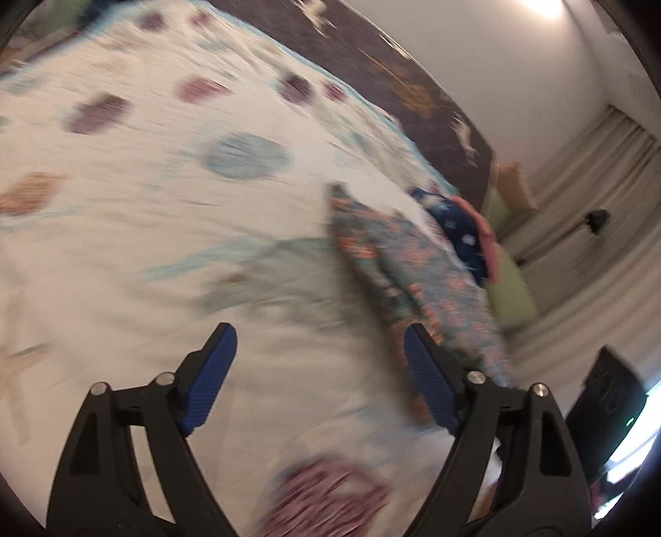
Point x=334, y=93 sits 26 inches from the camera.
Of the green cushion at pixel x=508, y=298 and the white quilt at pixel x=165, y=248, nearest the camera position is the white quilt.
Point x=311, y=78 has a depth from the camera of 25 inches.
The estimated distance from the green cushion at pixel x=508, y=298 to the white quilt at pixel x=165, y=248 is 55 inches.
